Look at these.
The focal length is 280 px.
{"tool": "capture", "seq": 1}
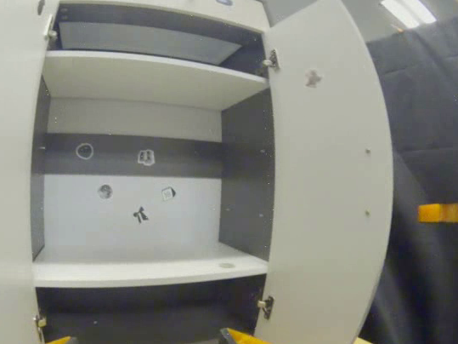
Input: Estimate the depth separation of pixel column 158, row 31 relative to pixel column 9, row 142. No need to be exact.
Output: Around 14 in
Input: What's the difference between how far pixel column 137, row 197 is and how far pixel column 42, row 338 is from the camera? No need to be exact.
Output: Around 15 in
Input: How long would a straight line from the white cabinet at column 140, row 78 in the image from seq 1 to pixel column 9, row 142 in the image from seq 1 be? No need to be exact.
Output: Around 15 in
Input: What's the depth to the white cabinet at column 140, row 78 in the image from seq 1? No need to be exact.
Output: Around 22 in
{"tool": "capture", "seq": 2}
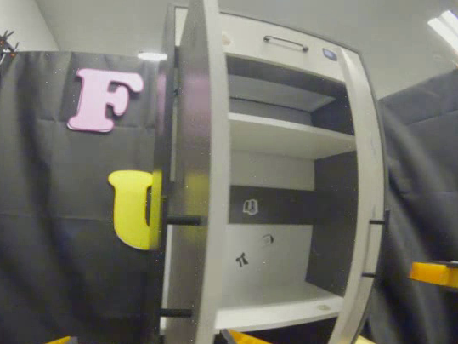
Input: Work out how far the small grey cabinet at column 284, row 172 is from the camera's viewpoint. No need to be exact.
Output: Around 34 in
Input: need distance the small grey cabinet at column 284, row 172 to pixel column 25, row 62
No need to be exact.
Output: Around 47 in
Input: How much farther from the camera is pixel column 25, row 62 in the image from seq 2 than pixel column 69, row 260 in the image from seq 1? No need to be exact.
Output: 16 in
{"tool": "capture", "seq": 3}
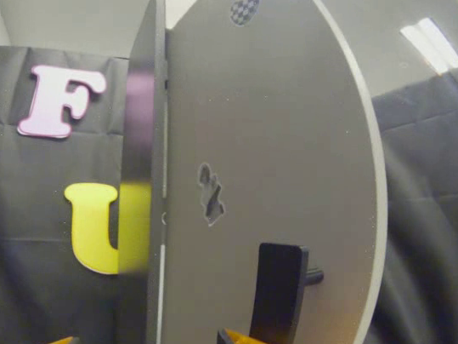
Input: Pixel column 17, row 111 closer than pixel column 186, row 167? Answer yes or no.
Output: No
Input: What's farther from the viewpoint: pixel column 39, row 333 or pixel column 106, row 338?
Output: Pixel column 106, row 338
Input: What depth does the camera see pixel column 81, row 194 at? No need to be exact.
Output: Around 30 in
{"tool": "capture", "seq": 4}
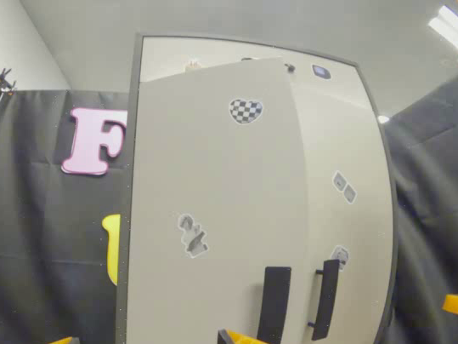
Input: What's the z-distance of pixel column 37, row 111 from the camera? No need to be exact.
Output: Around 38 in
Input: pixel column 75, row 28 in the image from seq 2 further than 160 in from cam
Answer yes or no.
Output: No
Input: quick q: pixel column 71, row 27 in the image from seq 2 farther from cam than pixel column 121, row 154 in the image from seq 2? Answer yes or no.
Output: Yes
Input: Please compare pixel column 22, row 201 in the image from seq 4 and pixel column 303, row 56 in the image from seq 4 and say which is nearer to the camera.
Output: Pixel column 303, row 56 in the image from seq 4
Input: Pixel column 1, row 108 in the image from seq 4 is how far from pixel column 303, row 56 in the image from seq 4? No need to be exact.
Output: Around 48 in
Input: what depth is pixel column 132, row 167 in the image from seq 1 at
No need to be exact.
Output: Around 28 in
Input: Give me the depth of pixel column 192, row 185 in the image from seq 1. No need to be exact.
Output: Around 31 in
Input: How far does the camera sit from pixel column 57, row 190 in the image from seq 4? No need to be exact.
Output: Around 34 in
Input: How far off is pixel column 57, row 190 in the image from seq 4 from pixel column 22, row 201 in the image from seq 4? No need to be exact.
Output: Around 6 in
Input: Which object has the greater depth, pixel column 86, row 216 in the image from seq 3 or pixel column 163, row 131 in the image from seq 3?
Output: Pixel column 86, row 216 in the image from seq 3
